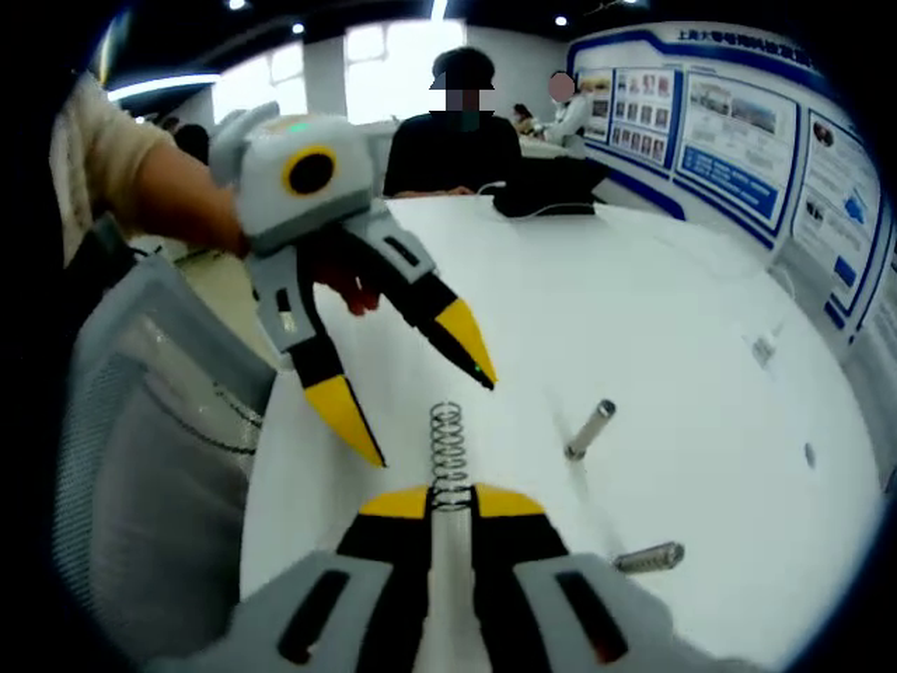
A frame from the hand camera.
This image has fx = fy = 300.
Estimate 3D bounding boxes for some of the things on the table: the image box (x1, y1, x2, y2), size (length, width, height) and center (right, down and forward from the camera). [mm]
1. silver metal cylinder: [565, 400, 615, 460]; [14, 10, 58]; [87, 61, 164] mm

